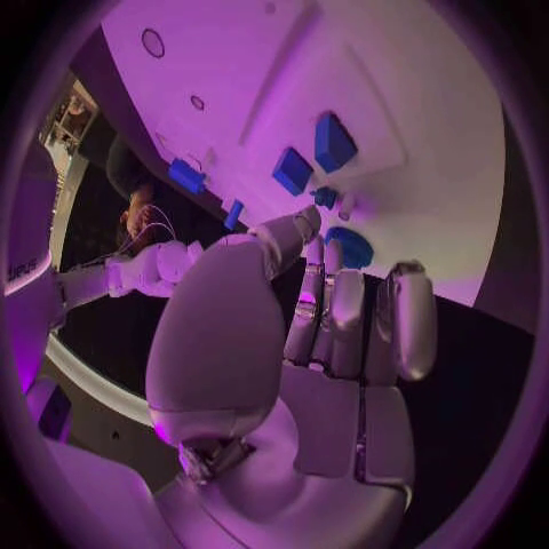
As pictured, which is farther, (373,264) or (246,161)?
(373,264)

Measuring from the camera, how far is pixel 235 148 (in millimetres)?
125

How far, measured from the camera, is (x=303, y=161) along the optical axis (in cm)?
9.1

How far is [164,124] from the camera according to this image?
0.366 ft

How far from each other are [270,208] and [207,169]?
11.3 cm

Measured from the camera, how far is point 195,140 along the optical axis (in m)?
0.13

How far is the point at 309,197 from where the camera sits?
13.7cm

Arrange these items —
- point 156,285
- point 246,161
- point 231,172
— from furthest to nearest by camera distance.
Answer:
point 156,285 > point 231,172 > point 246,161

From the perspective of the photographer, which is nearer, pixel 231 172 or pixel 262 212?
pixel 231 172

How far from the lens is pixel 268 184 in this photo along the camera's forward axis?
0.507ft

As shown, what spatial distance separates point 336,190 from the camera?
4.23 inches

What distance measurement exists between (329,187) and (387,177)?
0.146 ft

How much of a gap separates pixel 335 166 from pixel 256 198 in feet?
0.50

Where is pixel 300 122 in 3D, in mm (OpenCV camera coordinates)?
(13, -66, 67)

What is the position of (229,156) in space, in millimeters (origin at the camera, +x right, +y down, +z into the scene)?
(-50, -103, 143)

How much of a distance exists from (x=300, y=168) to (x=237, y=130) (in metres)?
0.06

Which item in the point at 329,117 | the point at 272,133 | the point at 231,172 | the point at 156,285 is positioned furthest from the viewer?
the point at 156,285

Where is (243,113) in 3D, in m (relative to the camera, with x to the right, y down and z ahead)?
(-0.021, -0.083, 0.077)

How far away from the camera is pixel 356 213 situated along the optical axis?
4.64 inches

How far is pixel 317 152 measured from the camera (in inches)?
2.40

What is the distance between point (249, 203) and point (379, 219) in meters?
0.17

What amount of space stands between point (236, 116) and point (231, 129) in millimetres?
18
